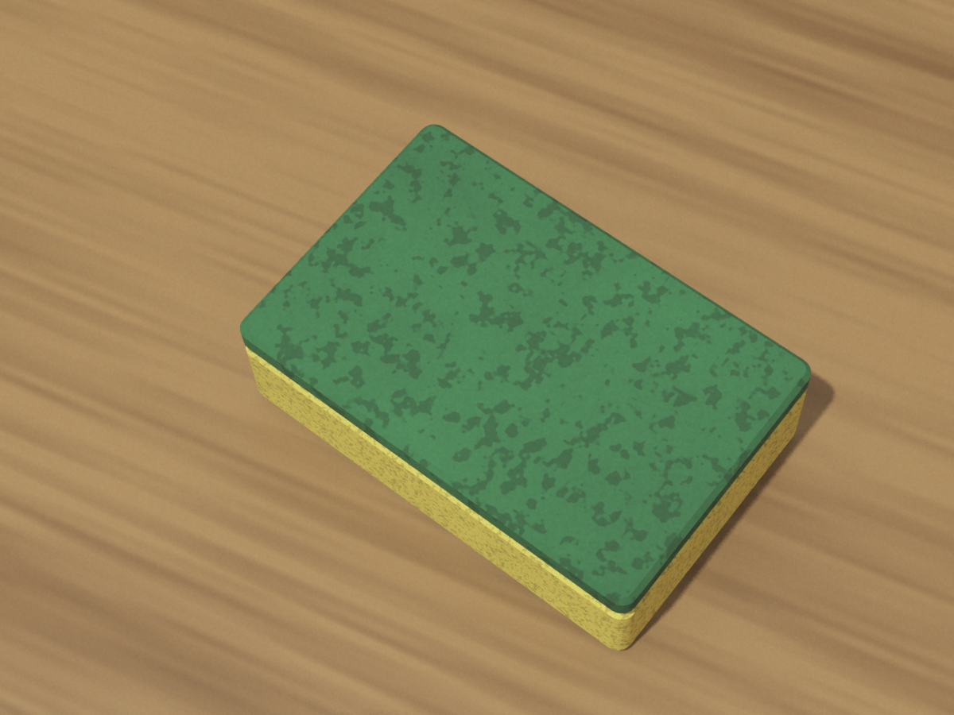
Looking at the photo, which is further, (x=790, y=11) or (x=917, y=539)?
(x=790, y=11)

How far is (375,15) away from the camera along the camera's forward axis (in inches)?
15.64

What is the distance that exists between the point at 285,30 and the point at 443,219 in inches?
2.99

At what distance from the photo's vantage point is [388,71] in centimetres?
39.1

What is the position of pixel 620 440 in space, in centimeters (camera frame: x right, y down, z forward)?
(2.4, 1.4, 32.3)

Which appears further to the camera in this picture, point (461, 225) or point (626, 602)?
point (461, 225)

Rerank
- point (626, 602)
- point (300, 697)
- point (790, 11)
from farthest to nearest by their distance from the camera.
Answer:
point (790, 11)
point (300, 697)
point (626, 602)

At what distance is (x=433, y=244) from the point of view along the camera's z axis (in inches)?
13.44

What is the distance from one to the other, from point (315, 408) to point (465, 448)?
32 mm

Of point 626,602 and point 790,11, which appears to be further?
point 790,11

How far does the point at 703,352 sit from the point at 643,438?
0.064 feet

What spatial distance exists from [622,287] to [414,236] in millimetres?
39

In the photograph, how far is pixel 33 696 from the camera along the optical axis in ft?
1.093

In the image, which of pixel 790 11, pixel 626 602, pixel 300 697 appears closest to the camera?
pixel 626 602

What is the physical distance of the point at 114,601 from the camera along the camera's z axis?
341 millimetres

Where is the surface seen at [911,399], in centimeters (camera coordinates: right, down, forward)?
(8.0, 0.8, 35.3)

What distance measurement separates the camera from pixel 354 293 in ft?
1.107

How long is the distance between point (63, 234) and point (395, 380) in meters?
0.087

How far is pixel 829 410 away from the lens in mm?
353

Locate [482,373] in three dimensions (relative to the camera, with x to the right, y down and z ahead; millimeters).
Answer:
(1, 3, 329)

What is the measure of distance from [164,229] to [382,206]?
2.11 inches

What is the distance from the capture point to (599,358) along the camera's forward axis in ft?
1.082

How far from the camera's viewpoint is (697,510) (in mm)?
317
